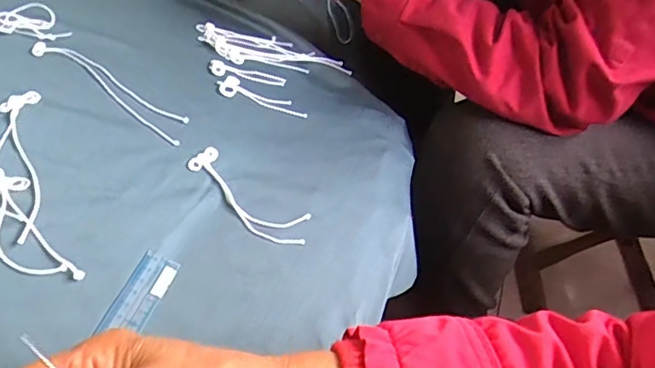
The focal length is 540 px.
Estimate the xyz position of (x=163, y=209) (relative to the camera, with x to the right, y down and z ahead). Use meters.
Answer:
(-0.131, 0.020, 0.432)

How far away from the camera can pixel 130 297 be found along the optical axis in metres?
0.381

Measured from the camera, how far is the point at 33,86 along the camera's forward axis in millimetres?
509

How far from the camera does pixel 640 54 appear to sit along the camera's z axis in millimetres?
495

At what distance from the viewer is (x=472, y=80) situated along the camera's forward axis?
0.521 m

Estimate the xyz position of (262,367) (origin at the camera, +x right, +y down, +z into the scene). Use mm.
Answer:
(-31, 88, 259)

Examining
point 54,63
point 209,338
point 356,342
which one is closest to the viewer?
point 356,342

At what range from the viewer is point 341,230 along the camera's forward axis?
0.447 m

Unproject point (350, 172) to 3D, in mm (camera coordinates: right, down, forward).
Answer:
(21, -10, 491)

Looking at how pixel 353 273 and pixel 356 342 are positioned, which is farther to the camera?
pixel 353 273

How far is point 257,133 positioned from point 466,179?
0.222 m

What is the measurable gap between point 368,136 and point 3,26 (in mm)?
395

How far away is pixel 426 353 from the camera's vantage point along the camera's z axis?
277 millimetres

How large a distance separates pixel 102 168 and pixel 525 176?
0.404m

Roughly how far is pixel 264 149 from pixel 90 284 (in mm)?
190

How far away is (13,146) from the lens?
0.453 meters

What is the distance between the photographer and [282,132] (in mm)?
520

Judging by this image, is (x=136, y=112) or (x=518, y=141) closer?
(x=136, y=112)

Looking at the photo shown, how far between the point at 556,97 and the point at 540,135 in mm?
40

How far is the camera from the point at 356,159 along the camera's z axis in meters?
0.504

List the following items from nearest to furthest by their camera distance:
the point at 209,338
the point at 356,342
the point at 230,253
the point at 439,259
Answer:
the point at 356,342 < the point at 209,338 < the point at 230,253 < the point at 439,259

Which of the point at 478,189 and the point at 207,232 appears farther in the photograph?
the point at 478,189

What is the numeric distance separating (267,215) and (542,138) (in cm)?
30.2
